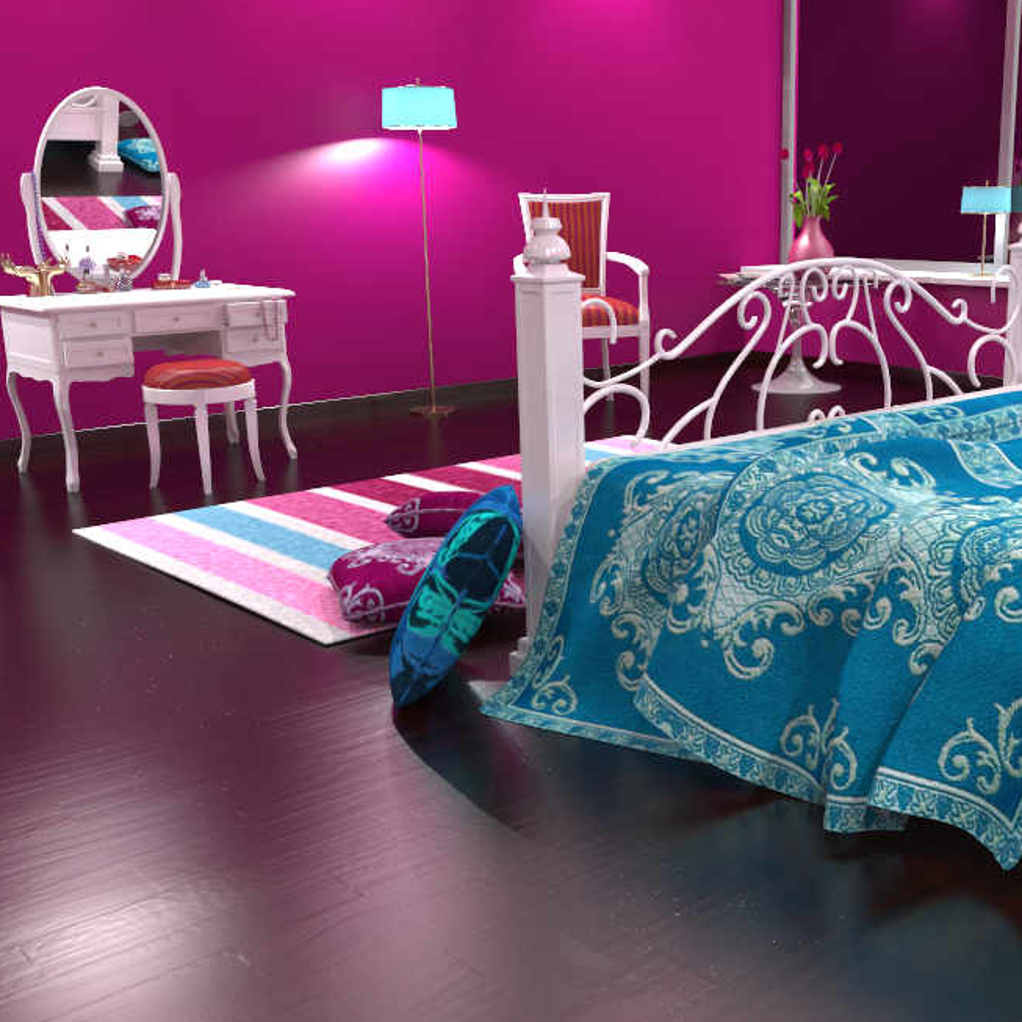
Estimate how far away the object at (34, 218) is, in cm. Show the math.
Edges: (24, 173), (42, 264)
Actual size: about 31.1 cm
Size in the image = sqrt((42 - 24)^2 + (264 - 173)^2) = 93 px
Focal length: about 1390 px
Distance = focal length * actual size / size in the image = 1390 * 31.1 / 93 = 464.8 cm
